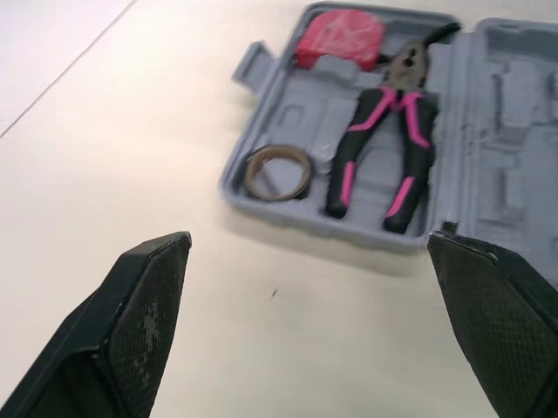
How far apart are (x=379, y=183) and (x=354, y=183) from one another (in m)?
0.014

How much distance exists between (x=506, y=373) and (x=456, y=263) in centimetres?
2.6

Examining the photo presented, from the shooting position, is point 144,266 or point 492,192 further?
point 492,192

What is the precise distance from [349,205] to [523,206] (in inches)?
3.65

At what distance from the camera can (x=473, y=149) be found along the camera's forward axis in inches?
7.38

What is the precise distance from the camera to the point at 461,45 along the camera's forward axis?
0.236m

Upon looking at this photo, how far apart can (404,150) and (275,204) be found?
0.083 m

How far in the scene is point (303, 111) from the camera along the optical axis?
9.21 inches

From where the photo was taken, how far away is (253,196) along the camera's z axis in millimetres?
199

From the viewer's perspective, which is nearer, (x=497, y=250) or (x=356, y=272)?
(x=497, y=250)

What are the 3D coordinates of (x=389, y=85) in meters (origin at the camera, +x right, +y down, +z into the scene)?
(0.072, -0.081, 0.228)

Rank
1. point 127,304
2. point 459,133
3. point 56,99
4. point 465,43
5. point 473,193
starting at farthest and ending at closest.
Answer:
1. point 56,99
2. point 465,43
3. point 459,133
4. point 473,193
5. point 127,304

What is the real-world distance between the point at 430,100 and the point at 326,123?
0.219 ft

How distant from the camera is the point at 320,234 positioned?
186mm

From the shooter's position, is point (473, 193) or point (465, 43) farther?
point (465, 43)

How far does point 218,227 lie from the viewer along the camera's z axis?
204mm

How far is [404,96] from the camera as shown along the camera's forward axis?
217 millimetres

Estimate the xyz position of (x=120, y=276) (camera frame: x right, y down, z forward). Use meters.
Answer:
(-0.032, 0.013, 0.068)

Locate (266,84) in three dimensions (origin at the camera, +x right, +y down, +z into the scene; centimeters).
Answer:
(-1.0, -8.6, 23.8)

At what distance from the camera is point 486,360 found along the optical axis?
2.87 inches

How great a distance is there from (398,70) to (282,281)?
163 mm

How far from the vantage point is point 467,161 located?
18.4cm

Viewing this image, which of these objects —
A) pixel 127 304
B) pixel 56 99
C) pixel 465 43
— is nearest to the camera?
pixel 127 304
